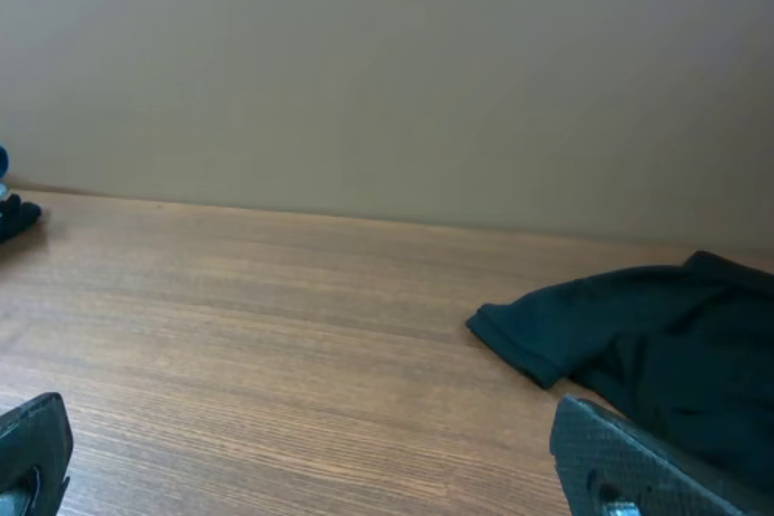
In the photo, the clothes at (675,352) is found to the right of the gripper.
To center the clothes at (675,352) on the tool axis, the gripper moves 262 mm right and 162 mm down.
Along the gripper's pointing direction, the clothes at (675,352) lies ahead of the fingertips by 231 mm.
